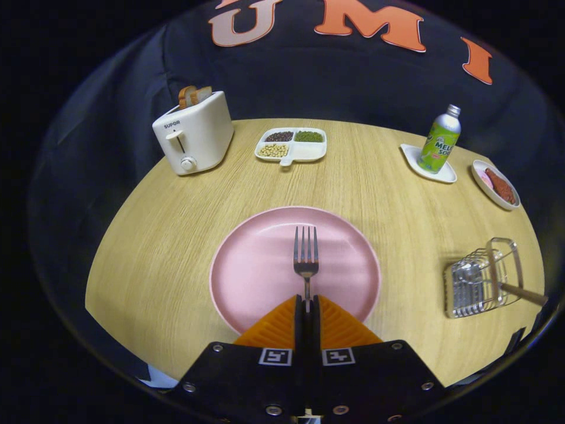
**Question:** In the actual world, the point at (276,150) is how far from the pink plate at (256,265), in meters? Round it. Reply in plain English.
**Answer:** Taking depth into account, the point at (276,150) and the pink plate at (256,265) are 0.28 meters apart.

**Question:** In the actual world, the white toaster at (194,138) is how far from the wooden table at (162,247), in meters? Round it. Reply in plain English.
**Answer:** Taking depth into account, the white toaster at (194,138) and the wooden table at (162,247) are 0.23 meters apart.

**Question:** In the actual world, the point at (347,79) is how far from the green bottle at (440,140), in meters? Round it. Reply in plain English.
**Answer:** Taking depth into account, the point at (347,79) and the green bottle at (440,140) are 0.39 meters apart.

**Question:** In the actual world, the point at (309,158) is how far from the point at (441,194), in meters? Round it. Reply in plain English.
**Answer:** Taking depth into account, the point at (309,158) and the point at (441,194) are 0.28 meters apart.

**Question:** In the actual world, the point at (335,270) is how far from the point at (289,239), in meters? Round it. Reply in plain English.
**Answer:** Taking depth into account, the point at (335,270) and the point at (289,239) are 0.08 meters apart.

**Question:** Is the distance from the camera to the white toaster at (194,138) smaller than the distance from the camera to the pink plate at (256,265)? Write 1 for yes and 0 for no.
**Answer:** 0

